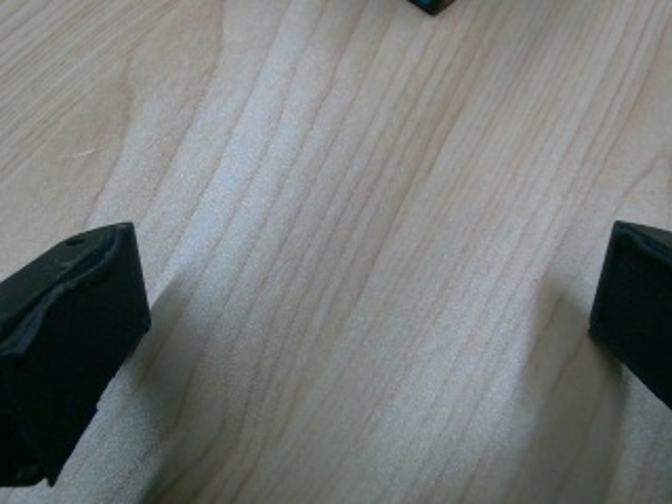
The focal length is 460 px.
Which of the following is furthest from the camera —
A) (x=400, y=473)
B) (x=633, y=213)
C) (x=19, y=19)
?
(x=19, y=19)

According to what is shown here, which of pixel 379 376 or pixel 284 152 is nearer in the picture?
pixel 379 376

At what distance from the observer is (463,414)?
0.289ft

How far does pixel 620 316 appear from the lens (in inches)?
3.10

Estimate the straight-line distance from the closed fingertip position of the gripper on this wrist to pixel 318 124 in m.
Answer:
0.04

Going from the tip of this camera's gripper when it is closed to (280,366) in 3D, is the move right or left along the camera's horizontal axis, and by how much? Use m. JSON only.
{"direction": "left", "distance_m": 0.022}

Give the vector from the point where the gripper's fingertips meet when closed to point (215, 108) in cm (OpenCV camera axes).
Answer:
(-4.1, -3.9, 0.5)

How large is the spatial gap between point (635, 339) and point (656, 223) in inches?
1.69

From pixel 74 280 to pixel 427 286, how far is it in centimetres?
6.6

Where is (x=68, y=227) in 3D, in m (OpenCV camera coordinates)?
(-0.061, -0.005, 0.103)

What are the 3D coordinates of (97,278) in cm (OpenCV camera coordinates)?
(-3.7, 0.4, 7.0)

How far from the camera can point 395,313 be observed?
0.10 m

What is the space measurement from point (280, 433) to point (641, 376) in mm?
64

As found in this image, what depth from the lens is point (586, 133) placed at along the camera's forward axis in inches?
4.51

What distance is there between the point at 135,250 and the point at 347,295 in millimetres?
43

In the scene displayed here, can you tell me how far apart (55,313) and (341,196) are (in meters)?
0.06

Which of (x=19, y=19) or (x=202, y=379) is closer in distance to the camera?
(x=202, y=379)

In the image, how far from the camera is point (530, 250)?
10.2 cm

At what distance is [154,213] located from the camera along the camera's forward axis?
0.344 ft

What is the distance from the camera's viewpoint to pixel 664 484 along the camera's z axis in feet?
0.27

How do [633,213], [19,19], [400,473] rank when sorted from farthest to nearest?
1. [19,19]
2. [633,213]
3. [400,473]

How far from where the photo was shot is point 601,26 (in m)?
0.13

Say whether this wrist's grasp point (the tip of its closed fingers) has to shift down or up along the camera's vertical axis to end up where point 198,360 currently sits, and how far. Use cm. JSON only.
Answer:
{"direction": "down", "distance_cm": 2.0}

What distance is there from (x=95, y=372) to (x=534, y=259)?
0.09m

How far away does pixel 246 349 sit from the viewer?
9.3 centimetres

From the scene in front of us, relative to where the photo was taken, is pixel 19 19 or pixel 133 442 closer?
pixel 133 442

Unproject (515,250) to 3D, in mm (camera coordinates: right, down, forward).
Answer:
(40, 0, 102)
